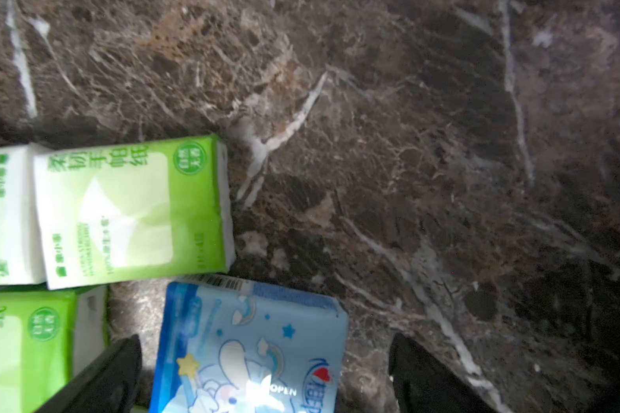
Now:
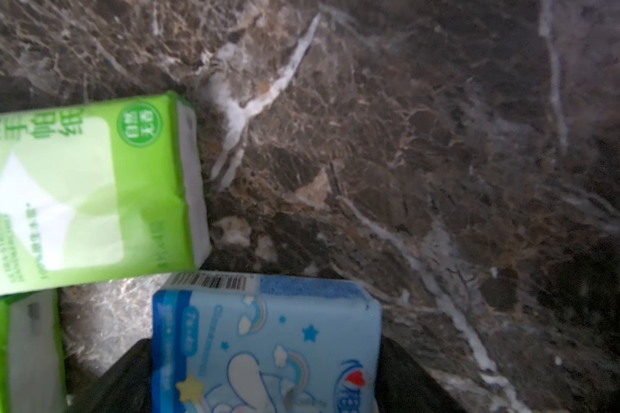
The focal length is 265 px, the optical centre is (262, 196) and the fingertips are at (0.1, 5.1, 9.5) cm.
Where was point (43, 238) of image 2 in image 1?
[112, 242]
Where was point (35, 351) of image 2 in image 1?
[89, 337]
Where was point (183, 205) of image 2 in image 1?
[219, 221]
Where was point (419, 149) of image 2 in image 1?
[408, 180]
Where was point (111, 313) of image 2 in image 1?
[149, 310]
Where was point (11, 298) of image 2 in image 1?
[80, 290]
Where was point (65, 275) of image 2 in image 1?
[125, 272]
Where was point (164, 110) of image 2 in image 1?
[207, 148]
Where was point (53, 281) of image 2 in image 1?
[115, 276]
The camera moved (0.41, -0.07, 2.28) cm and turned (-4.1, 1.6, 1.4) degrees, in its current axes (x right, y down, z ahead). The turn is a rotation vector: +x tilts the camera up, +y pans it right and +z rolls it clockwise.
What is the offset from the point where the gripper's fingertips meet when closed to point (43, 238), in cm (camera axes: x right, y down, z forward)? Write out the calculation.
In image 1: (112, 242)
Lens distortion: small
Without the rotation = (112, 242) rotated by (4.1, -1.6, -1.4) degrees = (105, 227)
Disparity in x = 105 - 43 = 62 px
Pixels from centre = 105 - 262 = -157 px
Depth = (focal length × move right - pixels from centre × move ahead) / disparity = (265 × 0.41 - (-157) × 2.28) / 62 = (108.65 - (-357.96)) / 62 = 466.61 / 62 = 7.5 cm
Right of the camera = (x - centre x) × depth / focal length = (43 - 262) × 7.5 / 265 = -6.2 cm
Down from the camera = (y - centre y) × depth / focal length = (238 - 196) × 7.5 / 265 = 1.2 cm
Offset = (right, down, depth) - fingertips = (-6.2, 1.2, 7.5) - (0.1, 5.1, 9.5) = (-6.3, -3.9, -2.0) cm
Between the fingers? no
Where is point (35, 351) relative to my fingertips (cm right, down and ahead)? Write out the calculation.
In image 1: (89, 337)
Lens distortion: small
Without the rotation = (89, 337) rotated by (4.1, -1.6, -1.4) degrees = (88, 320)
Disparity in x = 88 - 35 = 53 px
Pixels from centre = 88 - 262 = -174 px
Depth = (focal length × move right - pixels from centre × move ahead) / disparity = (265 × 0.41 - (-174) × 2.28) / 53 = (108.65 - (-396.72)) / 53 = 505.37 / 53 = 9.5 cm
Right of the camera ≈ -8.2 cm
Down from the camera ≈ 5.2 cm
Offset = (right, down, depth) - fingertips = (-8.2, 5.2, 9.5) - (0.1, 5.1, 9.5) = (-8.3, 0.1, 0.0) cm
Between the fingers? no
